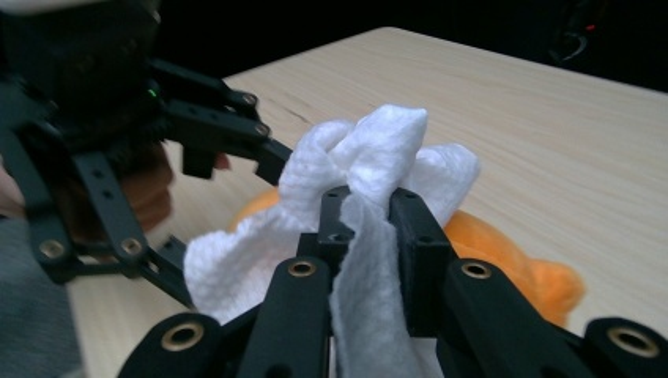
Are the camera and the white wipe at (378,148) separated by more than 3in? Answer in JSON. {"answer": true}
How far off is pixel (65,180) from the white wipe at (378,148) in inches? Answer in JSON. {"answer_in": 5.1}
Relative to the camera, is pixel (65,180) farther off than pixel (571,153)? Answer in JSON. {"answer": false}
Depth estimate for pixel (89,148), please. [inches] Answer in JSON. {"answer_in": 5.5}
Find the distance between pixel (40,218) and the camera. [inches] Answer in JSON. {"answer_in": 4.6}
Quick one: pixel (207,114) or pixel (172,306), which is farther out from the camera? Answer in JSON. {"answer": "pixel (172,306)"}
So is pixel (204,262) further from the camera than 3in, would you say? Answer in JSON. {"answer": true}
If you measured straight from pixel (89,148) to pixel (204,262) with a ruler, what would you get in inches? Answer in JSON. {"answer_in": 3.4}
